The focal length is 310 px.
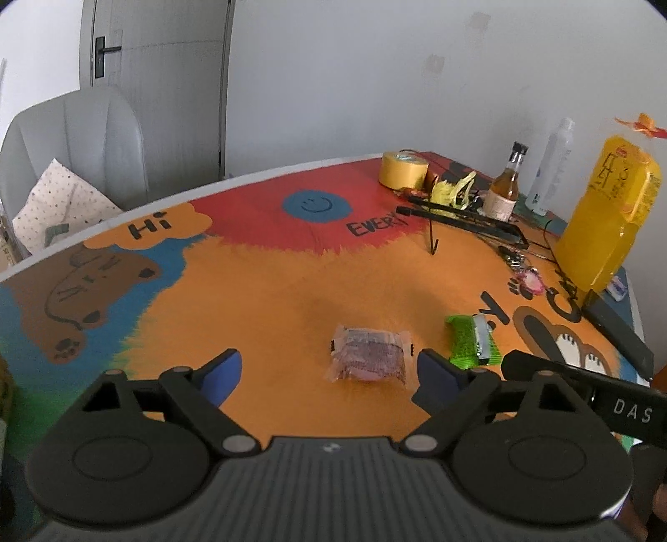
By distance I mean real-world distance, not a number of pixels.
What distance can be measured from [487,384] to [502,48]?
86.0cm

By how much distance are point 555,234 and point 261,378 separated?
593 millimetres

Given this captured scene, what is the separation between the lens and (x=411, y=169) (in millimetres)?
468

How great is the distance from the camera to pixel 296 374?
21.4 cm

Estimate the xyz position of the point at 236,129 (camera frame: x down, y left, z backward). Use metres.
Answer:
(-0.872, 0.551, -1.598)

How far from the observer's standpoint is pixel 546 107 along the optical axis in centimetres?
53.2

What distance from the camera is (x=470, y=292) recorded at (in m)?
0.32

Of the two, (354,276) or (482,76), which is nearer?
(354,276)

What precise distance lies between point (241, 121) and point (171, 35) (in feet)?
2.24

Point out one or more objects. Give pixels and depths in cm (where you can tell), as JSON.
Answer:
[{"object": "colourful table mat", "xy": [259, 300], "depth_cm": 26.4}, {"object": "large orange juice bottle", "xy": [605, 217]}, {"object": "black wire rack", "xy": [463, 219]}, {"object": "dark phone", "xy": [617, 329]}, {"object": "green snack packet", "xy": [473, 340], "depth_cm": 23.0}, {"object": "clear-wrapped pink snack", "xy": [369, 359]}]

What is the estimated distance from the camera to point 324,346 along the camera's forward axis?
237mm

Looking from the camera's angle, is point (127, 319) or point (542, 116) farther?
point (542, 116)

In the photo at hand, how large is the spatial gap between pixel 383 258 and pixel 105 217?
752 mm

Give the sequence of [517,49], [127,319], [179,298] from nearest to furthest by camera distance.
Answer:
[127,319]
[179,298]
[517,49]

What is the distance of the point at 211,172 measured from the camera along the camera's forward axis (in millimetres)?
1838

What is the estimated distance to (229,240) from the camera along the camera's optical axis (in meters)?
0.33

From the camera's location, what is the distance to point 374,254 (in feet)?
1.12

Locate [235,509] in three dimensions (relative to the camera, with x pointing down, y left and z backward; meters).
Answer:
(0.038, 0.016, -0.040)
